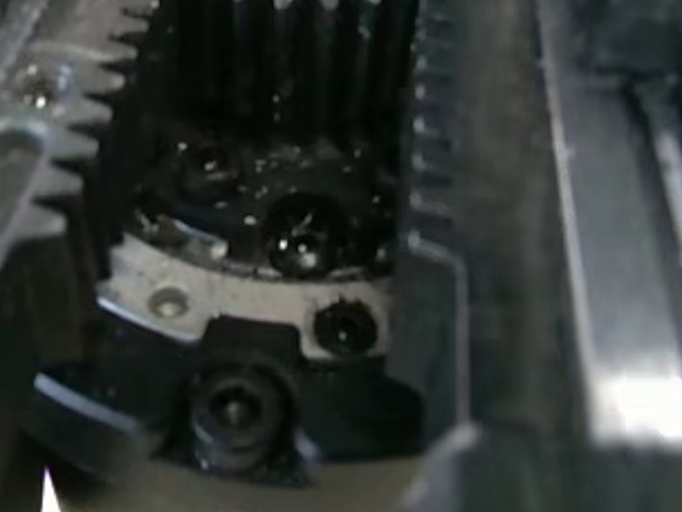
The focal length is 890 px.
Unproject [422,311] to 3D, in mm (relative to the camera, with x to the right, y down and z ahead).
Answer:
(5, 4, 63)

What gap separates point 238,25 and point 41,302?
26 mm

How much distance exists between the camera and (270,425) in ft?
0.201

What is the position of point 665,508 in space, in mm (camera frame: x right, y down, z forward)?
(17, 14, 51)

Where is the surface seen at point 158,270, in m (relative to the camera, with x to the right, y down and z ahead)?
(-0.014, 0.001, 0.065)

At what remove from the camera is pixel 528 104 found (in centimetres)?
6.8

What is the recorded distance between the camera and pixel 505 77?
0.068 metres

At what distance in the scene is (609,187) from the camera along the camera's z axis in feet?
0.210

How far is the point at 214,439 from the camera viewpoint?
6.1 centimetres

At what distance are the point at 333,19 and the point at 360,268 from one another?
19 mm

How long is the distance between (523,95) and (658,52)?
0.42 inches

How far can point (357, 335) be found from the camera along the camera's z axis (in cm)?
6.4

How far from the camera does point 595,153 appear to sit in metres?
0.066

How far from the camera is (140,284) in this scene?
0.212 ft

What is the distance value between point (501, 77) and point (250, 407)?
3.1 centimetres

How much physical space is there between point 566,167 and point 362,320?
0.70 inches

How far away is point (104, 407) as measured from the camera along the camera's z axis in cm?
6.2
